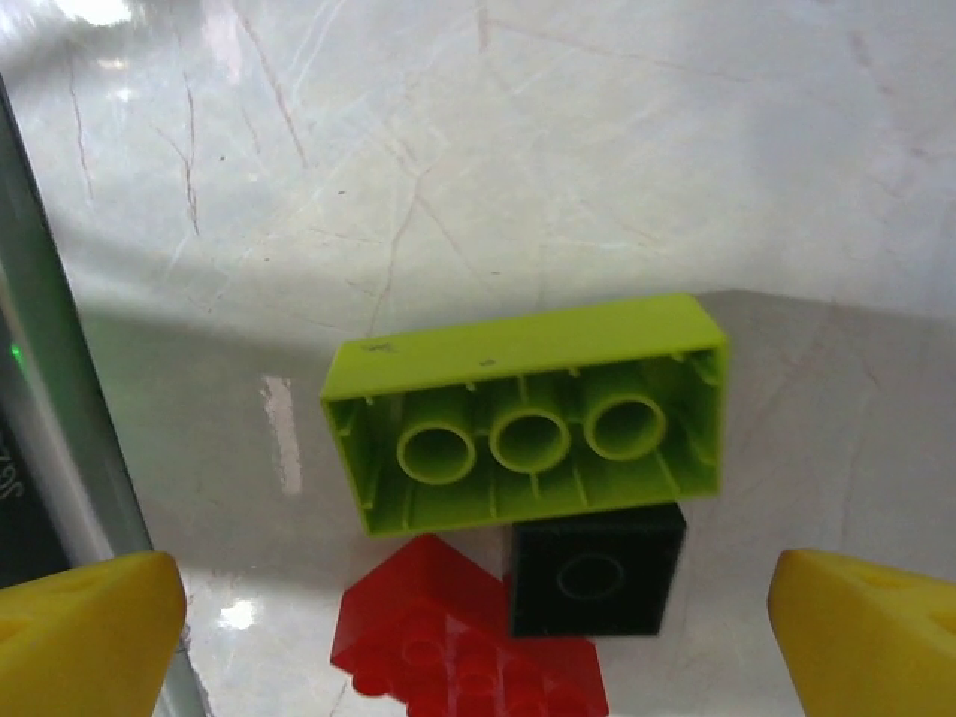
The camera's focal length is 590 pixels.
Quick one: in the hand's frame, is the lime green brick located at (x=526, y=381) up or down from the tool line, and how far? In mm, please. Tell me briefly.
Move the gripper 26 mm up.
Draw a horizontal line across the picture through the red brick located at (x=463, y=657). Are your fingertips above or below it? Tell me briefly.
In the picture, the fingertips are above the red brick located at (x=463, y=657).
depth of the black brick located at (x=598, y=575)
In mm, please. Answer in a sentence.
The camera sees the black brick located at (x=598, y=575) at a depth of 114 mm.
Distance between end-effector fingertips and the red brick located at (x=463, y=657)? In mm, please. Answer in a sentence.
The separation between the fingertips and the red brick located at (x=463, y=657) measures 48 mm.
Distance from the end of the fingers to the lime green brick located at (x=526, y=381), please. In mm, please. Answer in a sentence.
The gap between the jaw tips and the lime green brick located at (x=526, y=381) is about 33 mm.
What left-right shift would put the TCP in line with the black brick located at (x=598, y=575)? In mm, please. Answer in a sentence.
Centering the tool tip on the black brick located at (x=598, y=575) calls for a sideways translation of 24 mm to the right.
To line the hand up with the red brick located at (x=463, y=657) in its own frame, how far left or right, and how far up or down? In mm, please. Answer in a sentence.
It's 2 mm to the left and 44 mm down in the gripper's frame.
